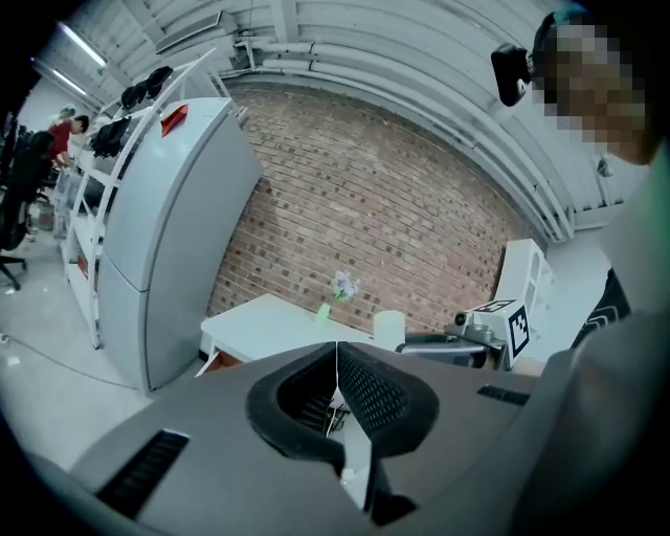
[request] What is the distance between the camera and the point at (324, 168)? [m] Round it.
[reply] ~1.09 m.
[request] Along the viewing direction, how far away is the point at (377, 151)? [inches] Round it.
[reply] ~44 in.
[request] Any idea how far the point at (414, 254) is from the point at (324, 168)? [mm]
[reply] ~953 mm.
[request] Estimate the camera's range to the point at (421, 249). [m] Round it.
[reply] ~1.13 m.
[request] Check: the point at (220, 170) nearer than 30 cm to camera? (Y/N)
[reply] N.
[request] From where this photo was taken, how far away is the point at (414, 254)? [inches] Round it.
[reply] ~44 in.
